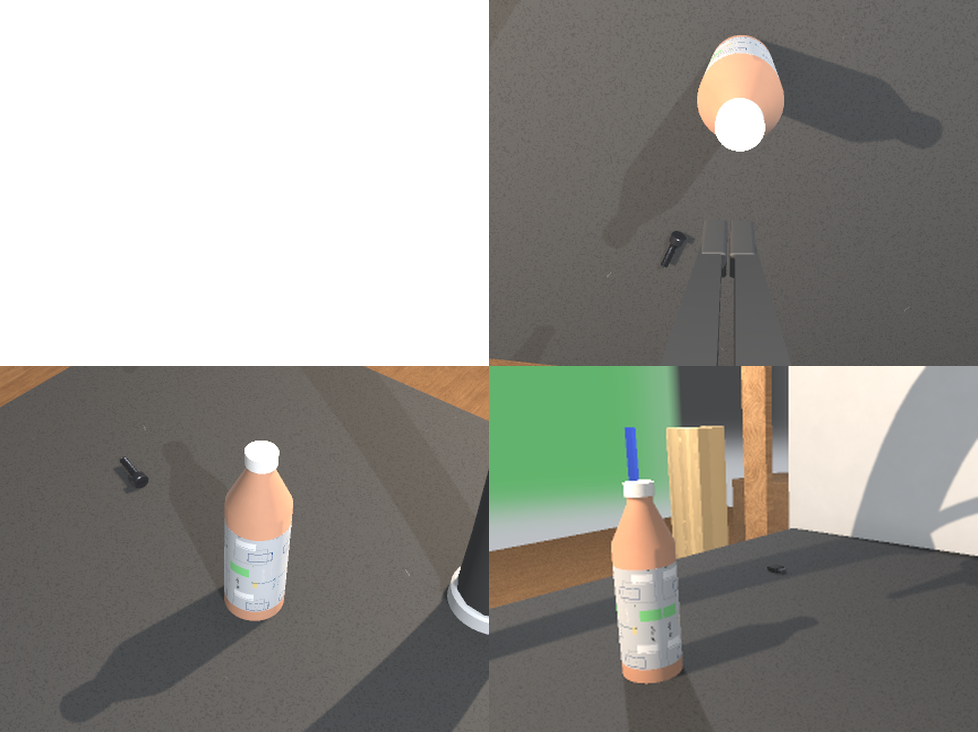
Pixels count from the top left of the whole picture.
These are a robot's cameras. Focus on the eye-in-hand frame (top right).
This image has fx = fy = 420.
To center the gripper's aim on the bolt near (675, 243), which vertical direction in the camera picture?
down
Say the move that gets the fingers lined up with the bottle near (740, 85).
right 6 mm; up 14 mm
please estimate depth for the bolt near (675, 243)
500 mm
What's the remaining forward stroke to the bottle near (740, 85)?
143 mm
